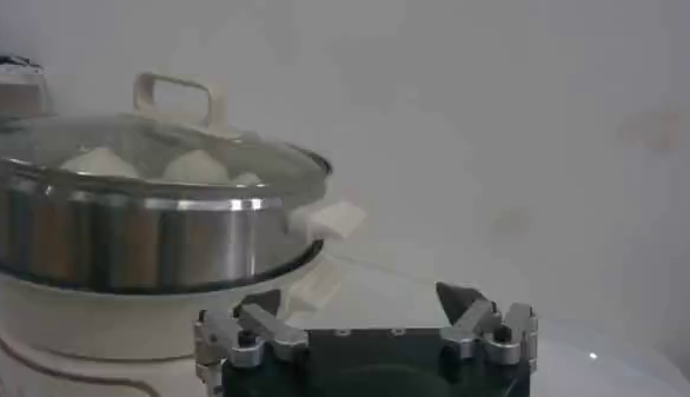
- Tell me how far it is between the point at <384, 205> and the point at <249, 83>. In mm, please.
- approx. 332 mm
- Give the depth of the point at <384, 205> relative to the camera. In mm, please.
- approx. 673 mm
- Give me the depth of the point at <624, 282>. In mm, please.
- approx. 583 mm
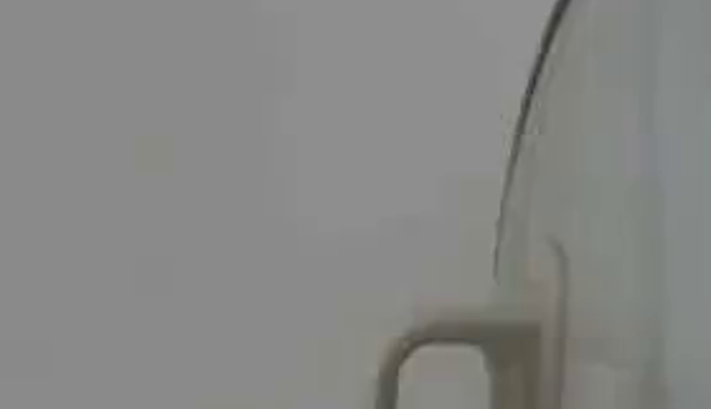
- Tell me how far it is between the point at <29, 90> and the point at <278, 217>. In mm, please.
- approx. 150 mm
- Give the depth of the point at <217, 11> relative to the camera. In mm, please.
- approx. 451 mm
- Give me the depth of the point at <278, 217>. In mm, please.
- approx. 453 mm
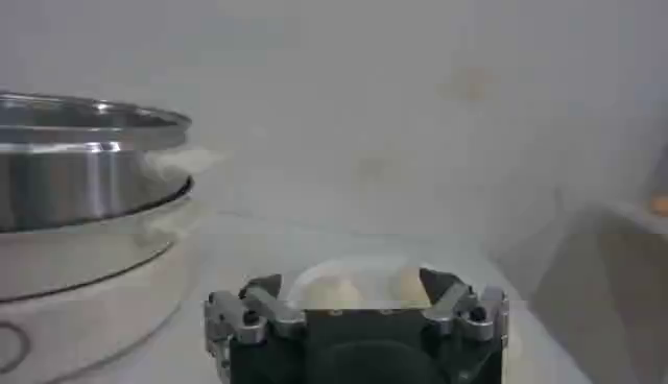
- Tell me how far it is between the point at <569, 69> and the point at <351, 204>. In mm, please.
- approx. 468 mm
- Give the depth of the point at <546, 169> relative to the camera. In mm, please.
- approx. 654 mm
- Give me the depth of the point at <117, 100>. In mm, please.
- approx. 668 mm
